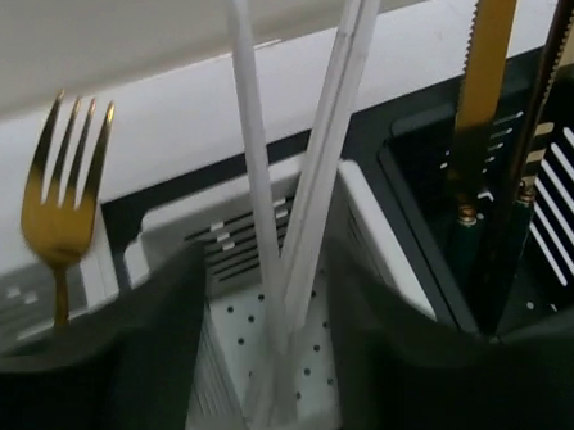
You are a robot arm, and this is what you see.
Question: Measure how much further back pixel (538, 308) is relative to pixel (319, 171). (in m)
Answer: Pixel (538, 308) is 0.075 meters farther back.

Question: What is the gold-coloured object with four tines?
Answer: A fork

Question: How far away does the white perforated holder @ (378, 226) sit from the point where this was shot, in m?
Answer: Around 0.167 meters.

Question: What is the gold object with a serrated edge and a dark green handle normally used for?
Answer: Cutting food

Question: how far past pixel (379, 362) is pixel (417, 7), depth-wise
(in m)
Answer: Approximately 0.304 meters.

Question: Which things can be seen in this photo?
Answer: Fork, serrated blade, white sticks, white and black baskets

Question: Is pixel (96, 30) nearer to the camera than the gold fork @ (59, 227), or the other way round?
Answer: I'd say the gold fork @ (59, 227).

